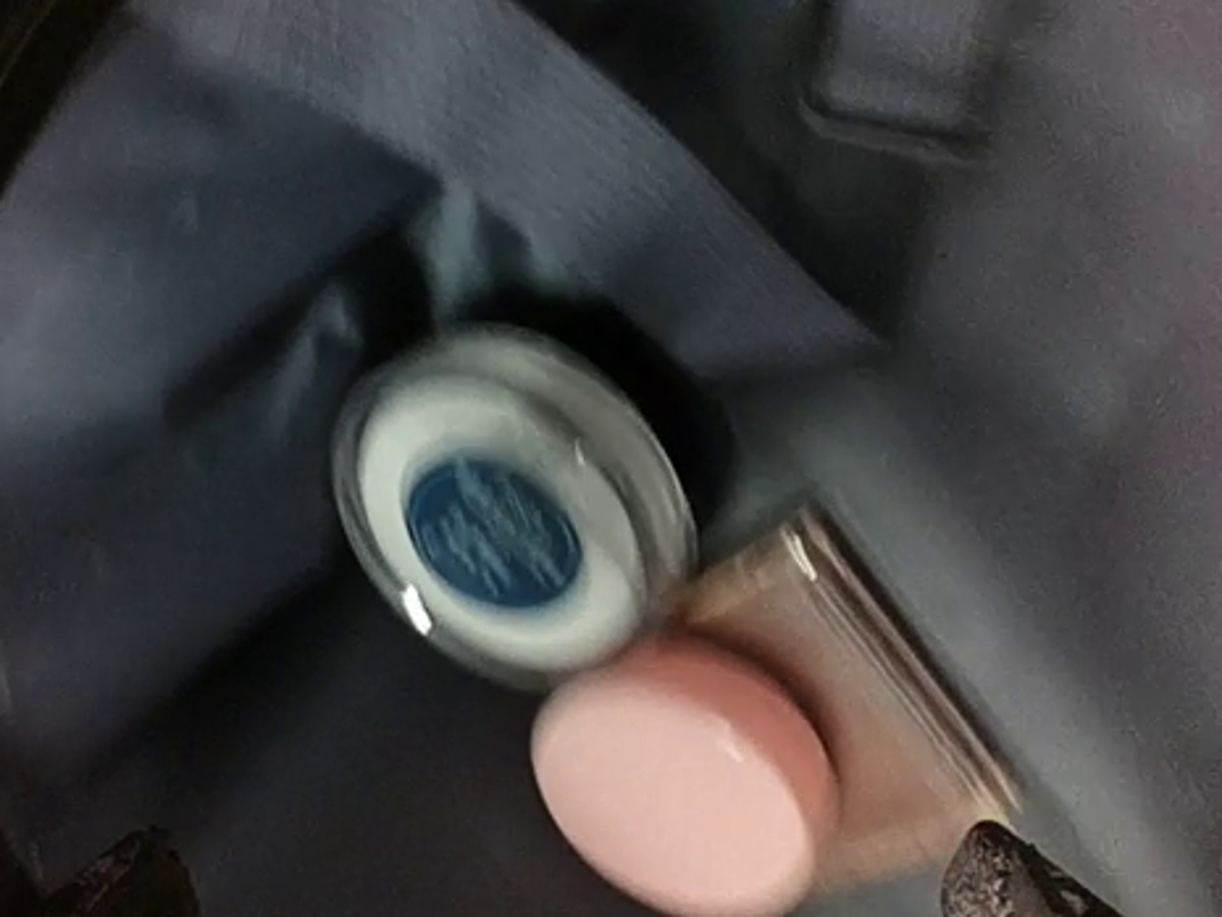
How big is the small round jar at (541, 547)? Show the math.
Actual size ~ 5.9 cm
Edges: (407, 359), (615, 650)
Size in the image = sqrt((615 - 407)**2 + (650 - 359)**2) = 358 px
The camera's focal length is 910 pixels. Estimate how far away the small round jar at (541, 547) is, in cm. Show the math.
Depth = focal length * actual size / size in the image = 910 * 5.9 / 358 = 15.0 cm
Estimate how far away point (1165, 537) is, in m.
0.129
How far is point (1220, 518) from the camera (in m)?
0.126
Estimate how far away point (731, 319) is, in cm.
13.0
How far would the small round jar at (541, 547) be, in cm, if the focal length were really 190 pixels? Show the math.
Depth = focal length * actual size / size in the image = 190 * 5.9 / 358 = 3.1 cm
